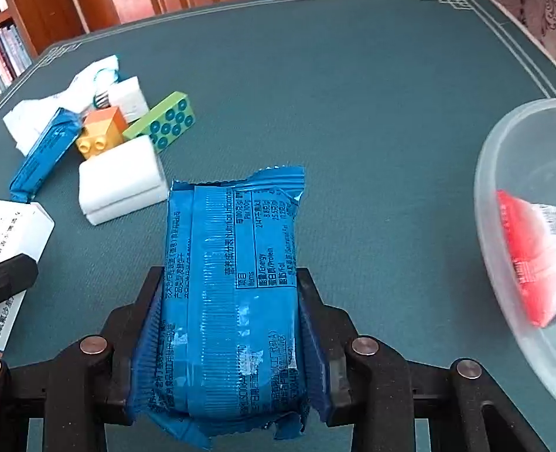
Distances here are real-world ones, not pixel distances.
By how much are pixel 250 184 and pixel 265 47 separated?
288 millimetres

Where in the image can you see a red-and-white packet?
[542,260]

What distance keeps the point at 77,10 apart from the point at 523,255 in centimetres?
114.4

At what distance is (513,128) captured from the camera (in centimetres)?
18.4

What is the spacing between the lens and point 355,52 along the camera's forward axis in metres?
0.322

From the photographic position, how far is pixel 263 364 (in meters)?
0.097

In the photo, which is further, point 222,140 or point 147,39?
point 147,39

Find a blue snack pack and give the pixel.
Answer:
(235,295)

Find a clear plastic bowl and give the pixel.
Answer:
[519,137]

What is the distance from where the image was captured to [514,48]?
0.969ft

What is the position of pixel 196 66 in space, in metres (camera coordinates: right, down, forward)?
(-0.085, -0.171, 0.355)

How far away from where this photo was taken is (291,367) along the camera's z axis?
9.8 centimetres

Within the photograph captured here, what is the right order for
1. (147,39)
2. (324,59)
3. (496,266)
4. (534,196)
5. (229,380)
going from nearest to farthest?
(229,380) < (496,266) < (534,196) < (324,59) < (147,39)

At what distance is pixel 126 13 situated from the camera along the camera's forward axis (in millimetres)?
809

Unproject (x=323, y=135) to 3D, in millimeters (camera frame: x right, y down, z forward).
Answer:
(34, -65, 256)

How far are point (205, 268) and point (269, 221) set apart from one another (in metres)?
0.027

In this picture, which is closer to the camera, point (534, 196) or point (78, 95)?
point (534, 196)

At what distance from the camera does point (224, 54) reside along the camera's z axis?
362 mm

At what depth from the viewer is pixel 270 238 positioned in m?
0.117

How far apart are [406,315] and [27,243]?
0.656 feet
